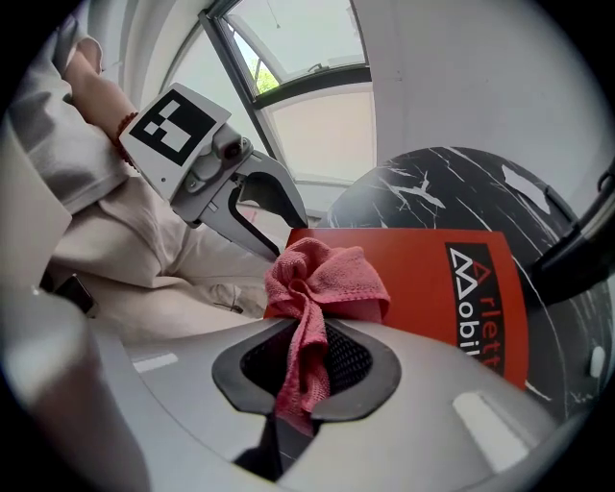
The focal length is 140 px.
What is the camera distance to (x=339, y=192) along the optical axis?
3.930ft

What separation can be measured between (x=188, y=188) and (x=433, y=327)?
23.0 centimetres

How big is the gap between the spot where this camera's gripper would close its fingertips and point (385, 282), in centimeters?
7.4

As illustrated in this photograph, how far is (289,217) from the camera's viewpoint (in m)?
0.184

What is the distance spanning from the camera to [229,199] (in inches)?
5.05

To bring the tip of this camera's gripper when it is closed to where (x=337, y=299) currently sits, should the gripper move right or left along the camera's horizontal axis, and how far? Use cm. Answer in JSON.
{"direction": "right", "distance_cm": 2.7}

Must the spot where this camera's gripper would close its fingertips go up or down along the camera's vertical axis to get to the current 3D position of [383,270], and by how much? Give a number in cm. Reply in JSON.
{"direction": "up", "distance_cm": 2.7}

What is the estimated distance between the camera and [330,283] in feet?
0.342

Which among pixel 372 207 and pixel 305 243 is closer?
pixel 305 243

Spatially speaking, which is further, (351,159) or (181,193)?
(351,159)

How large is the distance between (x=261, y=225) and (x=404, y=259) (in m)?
1.477

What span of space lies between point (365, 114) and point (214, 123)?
37.15 inches

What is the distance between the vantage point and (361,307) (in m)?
0.096

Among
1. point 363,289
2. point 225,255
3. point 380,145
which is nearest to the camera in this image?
point 363,289

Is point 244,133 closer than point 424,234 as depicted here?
No

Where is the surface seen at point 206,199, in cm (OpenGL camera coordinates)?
(-9.4, 3.8, -11.4)

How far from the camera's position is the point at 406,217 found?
174 millimetres

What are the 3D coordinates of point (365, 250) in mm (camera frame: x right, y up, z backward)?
(54, -9, -135)

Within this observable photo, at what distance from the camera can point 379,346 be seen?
0.182ft

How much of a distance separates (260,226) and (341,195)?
1.355m

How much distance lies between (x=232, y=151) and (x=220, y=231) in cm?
7.4

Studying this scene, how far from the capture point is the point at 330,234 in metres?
0.156

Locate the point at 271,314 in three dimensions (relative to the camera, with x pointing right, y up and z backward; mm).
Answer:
(-38, -74, -134)

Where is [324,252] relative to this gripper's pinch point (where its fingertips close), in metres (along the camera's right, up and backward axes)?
(0.019, 0.044, -0.014)

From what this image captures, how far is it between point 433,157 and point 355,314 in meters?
0.347

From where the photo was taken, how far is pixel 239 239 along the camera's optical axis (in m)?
0.134

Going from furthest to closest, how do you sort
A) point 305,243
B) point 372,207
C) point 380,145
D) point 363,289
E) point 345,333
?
1. point 380,145
2. point 372,207
3. point 305,243
4. point 363,289
5. point 345,333
